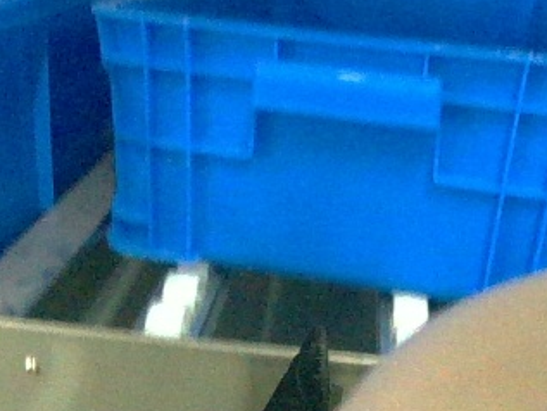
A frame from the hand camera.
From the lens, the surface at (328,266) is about 44.6 cm away.
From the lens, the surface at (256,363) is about 36.2 cm away.
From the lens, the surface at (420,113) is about 36.7 cm away.
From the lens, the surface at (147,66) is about 40.9 cm away.
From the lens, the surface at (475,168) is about 39.9 cm away.
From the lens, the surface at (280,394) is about 11.5 cm away.
